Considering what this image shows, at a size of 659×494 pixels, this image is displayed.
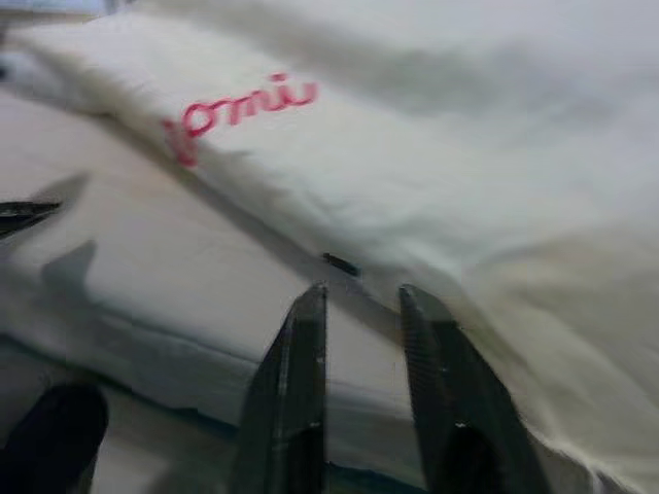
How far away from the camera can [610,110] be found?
0.139 meters

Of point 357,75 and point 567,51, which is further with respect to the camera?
point 357,75

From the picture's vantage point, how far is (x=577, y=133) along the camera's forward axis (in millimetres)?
142

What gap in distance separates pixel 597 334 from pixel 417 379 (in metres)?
0.086

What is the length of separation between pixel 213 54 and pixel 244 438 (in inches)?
8.89

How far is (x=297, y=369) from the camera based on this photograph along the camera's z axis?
0.248 feet

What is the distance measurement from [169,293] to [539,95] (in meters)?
0.191

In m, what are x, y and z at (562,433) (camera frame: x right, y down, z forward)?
(0.083, 0.066, 0.148)

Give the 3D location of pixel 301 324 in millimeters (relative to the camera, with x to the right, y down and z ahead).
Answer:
(-5, 16, 86)

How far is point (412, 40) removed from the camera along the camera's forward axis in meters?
0.176

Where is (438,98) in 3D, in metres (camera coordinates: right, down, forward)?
(0.044, -0.060, 0.167)

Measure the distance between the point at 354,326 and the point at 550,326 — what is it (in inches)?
3.42

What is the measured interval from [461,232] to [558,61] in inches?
2.78

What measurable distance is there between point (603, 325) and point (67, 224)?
10.51 inches

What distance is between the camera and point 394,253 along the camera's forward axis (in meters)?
0.154

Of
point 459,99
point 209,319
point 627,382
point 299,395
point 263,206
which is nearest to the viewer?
point 299,395

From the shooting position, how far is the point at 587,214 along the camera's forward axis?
0.134 m

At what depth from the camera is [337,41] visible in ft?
0.642

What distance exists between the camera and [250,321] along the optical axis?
8.21 inches

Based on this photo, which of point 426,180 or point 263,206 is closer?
point 426,180

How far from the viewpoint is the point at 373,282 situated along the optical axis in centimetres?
16.3

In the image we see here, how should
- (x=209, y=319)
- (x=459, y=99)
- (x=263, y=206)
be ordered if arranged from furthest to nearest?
(x=209, y=319)
(x=263, y=206)
(x=459, y=99)

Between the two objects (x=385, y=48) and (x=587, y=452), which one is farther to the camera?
(x=385, y=48)
